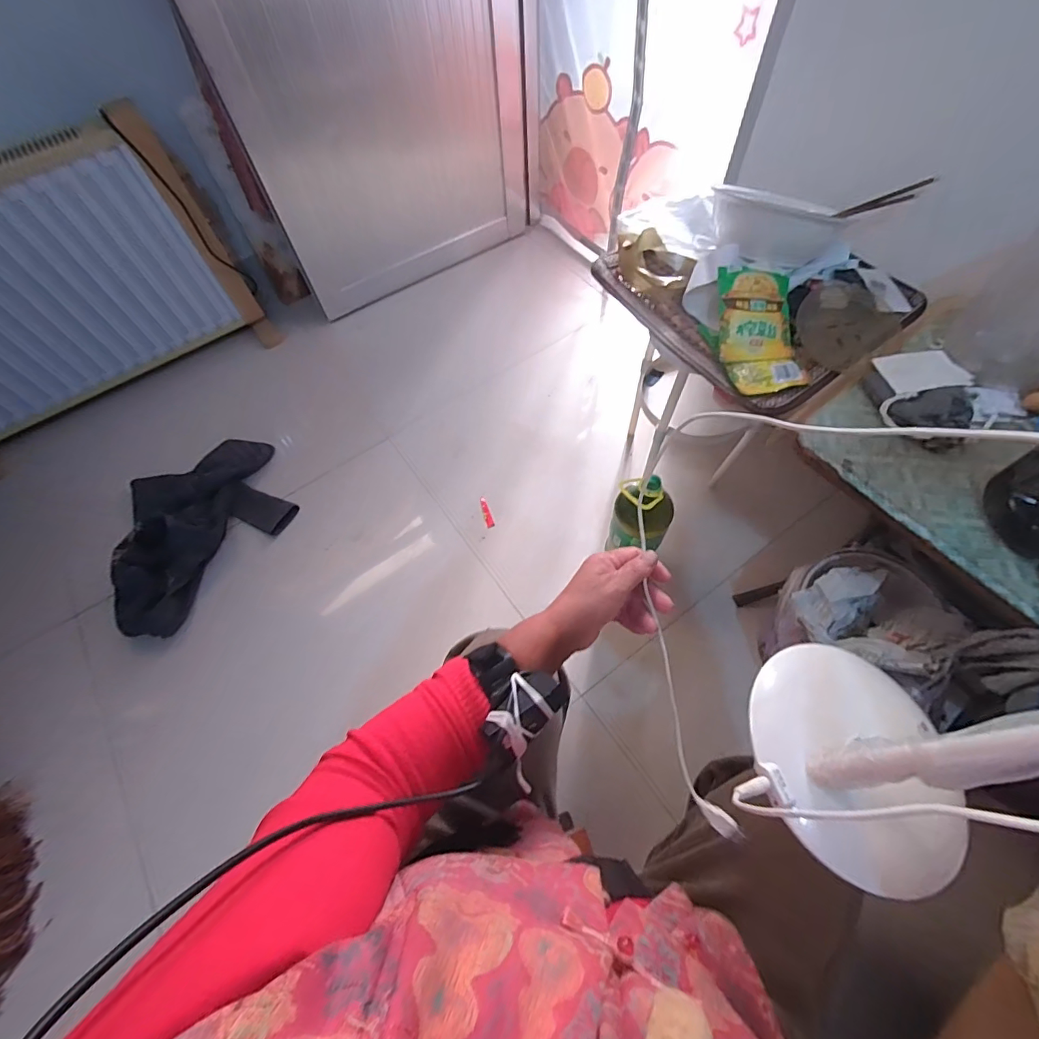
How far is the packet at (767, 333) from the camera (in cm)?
67.3
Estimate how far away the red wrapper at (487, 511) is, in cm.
114.4
